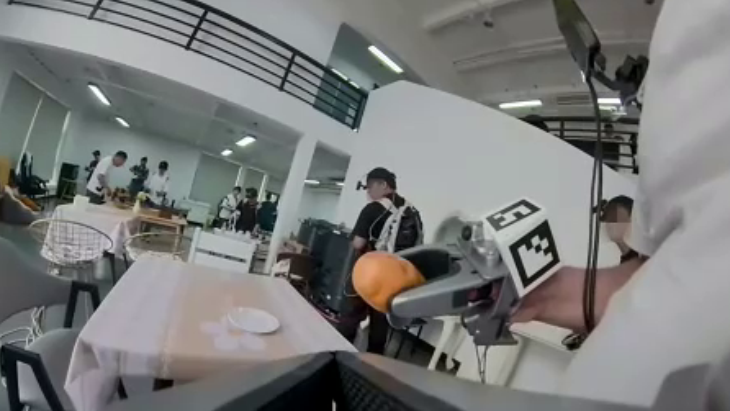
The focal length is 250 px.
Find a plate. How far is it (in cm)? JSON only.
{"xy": [254, 320], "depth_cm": 69.8}
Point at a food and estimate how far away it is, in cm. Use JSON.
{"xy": [380, 274], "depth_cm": 24.1}
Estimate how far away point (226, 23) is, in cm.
279.4
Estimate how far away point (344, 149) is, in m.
4.275
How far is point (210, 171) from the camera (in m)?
6.419
